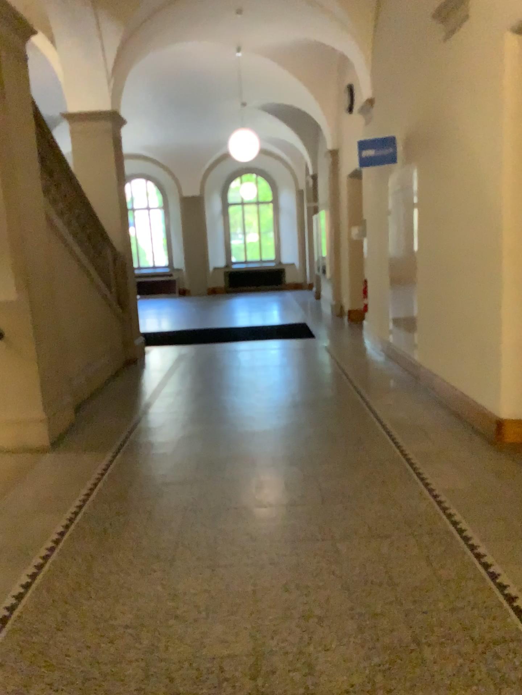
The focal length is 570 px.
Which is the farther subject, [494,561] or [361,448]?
[361,448]

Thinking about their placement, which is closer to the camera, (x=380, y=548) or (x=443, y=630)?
(x=443, y=630)

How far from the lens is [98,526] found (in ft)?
10.2

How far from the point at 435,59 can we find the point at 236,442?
3630 millimetres

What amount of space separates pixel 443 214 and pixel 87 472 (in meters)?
3.44

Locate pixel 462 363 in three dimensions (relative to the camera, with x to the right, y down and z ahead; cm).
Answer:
(158, 19, 446)

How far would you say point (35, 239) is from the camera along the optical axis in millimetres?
4402

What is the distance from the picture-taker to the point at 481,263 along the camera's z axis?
13.1ft

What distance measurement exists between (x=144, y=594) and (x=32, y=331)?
100 inches

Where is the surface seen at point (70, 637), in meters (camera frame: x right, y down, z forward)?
(-0.74, 1.17, 2.23)

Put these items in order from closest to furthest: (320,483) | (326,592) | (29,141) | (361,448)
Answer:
(326,592)
(320,483)
(361,448)
(29,141)

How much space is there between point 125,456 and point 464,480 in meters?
2.35

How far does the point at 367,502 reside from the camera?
10.6ft

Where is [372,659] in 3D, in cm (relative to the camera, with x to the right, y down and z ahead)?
(40, 114, 203)

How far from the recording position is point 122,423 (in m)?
4.98

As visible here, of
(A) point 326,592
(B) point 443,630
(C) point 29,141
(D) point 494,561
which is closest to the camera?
(B) point 443,630

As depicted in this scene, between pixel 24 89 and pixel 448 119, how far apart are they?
10.9 ft

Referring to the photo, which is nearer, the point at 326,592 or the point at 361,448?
the point at 326,592

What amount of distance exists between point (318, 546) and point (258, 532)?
34 centimetres

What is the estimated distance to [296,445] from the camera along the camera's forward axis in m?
4.19

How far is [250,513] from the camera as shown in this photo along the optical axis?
10.4 ft

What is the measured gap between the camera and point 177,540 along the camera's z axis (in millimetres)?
2932

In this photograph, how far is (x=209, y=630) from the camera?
2232mm
